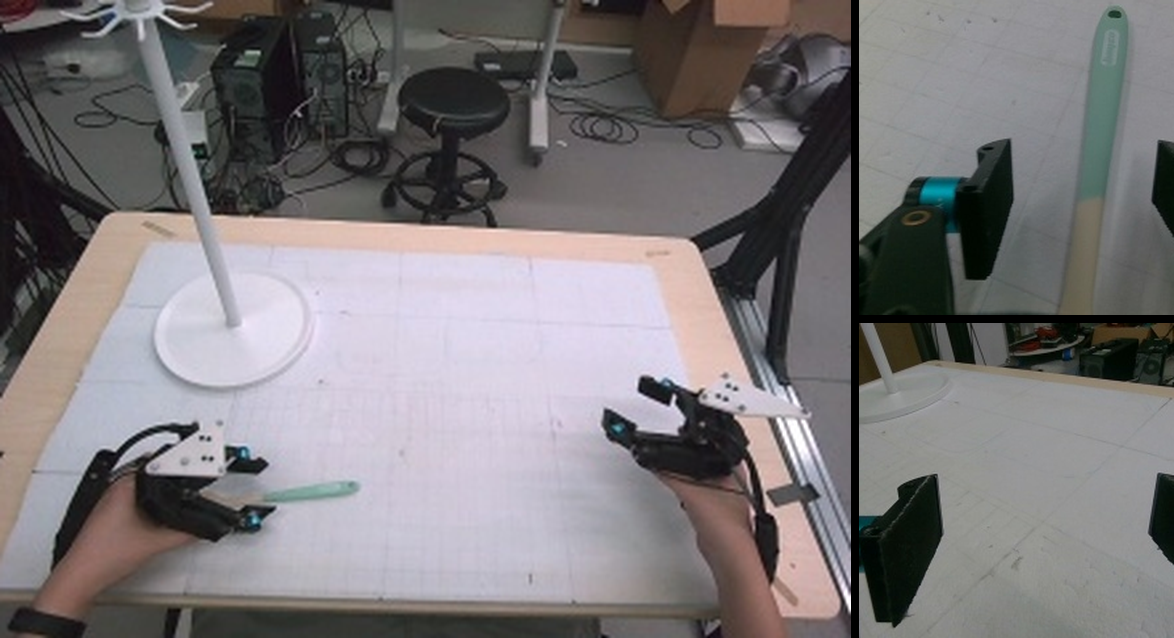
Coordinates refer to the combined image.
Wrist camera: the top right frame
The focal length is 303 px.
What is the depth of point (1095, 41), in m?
0.153
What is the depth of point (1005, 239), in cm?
10.9
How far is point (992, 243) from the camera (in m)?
0.077
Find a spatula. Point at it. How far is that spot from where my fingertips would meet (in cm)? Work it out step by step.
Where the fingertips would meet: pixel (1080, 168), depth: about 11.4 cm
Spatula: pixel (1100, 149), depth: about 12.4 cm
Ahead = object depth - fingertip depth = 12.4 - 11.4 = 1.0 cm
Right of the fingertips: about 0.9 cm
Down from the fingertips: about -0.7 cm
Distance = sqrt(ahead^2 + right^2 + down^2) = sqrt(1.0^2 + 0.9^2 + (-0.7)^2) = 1.5 cm
